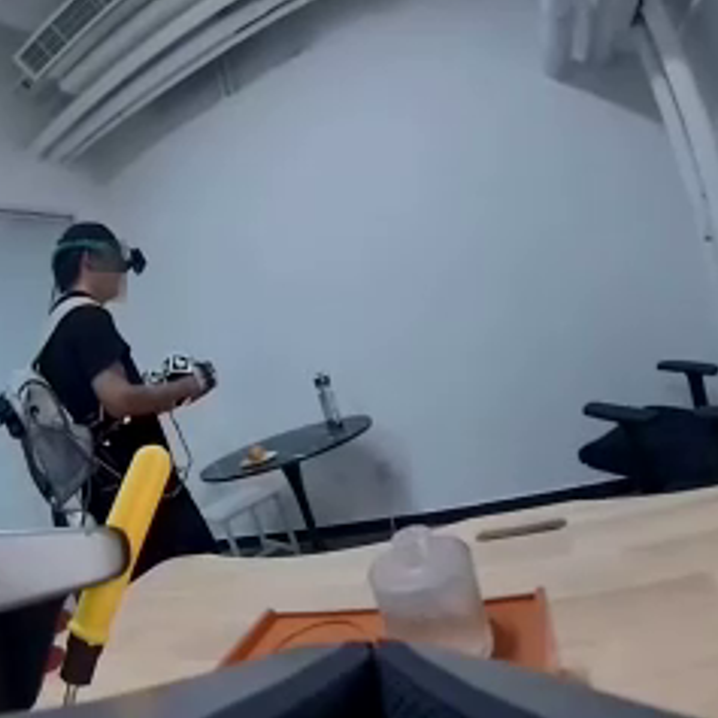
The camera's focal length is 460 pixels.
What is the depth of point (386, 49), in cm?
183.4
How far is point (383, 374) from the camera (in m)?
2.22
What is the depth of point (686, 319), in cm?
169.4
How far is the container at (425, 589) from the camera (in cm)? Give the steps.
Real size ≈ 6.5 cm
Edge pixels: (375, 596), (481, 589)
Apparent size = √((481 - 375)² + (596 - 589)²) = 106 px
Depth = focal length × real size / apparent size = 460 × 6.5 / 106 = 28.2 cm
